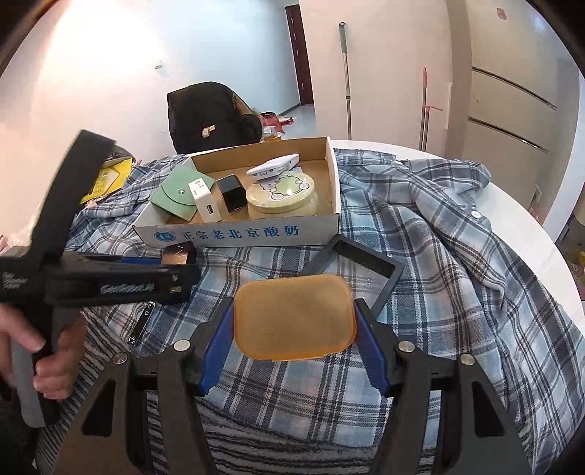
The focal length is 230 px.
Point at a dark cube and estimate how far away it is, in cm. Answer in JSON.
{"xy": [232, 190], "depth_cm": 25.7}
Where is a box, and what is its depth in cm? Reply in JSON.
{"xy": [157, 226], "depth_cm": 21.4}
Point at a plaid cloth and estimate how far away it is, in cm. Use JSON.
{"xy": [464, 294], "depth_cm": 13.0}
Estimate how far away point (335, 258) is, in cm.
20.1
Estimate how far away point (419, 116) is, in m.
1.085
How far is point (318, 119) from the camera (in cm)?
143.2
